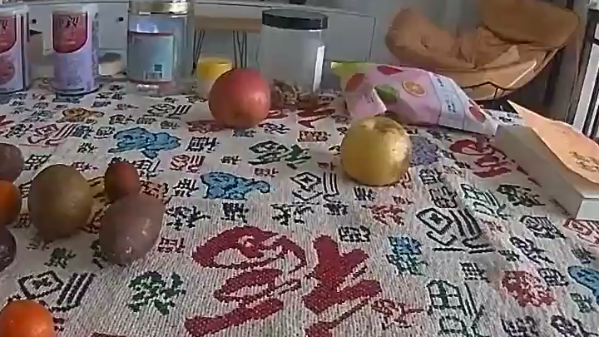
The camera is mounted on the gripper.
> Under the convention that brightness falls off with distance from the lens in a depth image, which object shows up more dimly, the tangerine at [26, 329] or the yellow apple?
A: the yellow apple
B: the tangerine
A: the yellow apple
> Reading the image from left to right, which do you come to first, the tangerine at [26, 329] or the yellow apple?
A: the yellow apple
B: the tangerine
B: the tangerine
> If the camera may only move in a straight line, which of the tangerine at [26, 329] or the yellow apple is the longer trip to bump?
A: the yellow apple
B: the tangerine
A: the yellow apple
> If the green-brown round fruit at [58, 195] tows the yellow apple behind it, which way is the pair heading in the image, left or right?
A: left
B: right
A: left
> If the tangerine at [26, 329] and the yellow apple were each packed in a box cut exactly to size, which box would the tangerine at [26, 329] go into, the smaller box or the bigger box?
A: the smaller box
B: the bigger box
A: the smaller box
